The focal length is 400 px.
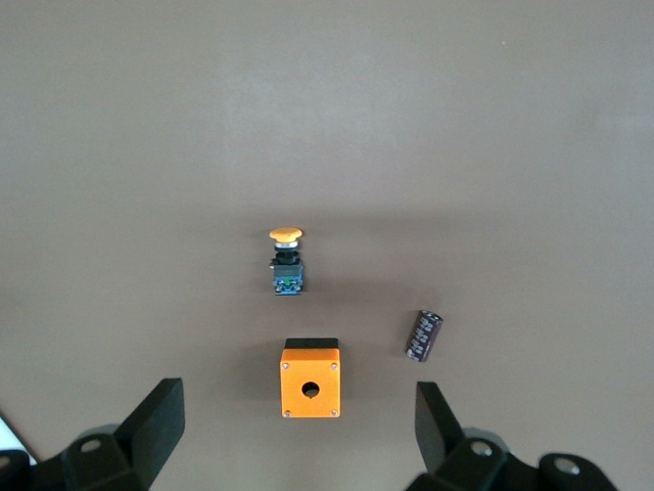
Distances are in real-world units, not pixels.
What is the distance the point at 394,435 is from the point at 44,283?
1.708ft

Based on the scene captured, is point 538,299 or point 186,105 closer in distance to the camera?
point 186,105

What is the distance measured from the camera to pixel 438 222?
1.626ft

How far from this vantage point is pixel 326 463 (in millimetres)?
579

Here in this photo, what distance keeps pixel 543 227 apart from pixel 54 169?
0.610m

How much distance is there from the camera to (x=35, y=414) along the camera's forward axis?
55.6 cm

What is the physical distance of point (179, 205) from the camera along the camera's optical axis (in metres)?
0.489

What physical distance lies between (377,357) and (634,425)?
15.34 inches

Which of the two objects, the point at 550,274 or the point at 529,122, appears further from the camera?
the point at 550,274

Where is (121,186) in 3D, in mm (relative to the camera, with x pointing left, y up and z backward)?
(256, 74, -483)

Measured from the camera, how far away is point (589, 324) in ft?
1.737

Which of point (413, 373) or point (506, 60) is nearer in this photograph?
point (506, 60)

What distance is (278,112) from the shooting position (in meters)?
0.464

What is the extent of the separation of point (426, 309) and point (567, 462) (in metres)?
0.433

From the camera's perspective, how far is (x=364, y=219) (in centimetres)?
49.4

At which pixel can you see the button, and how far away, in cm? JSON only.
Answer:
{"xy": [287, 261], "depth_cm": 47.9}

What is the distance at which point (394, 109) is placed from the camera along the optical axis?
0.464 metres

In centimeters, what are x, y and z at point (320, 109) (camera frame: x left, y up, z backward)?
(1.1, 16.1, -46.3)
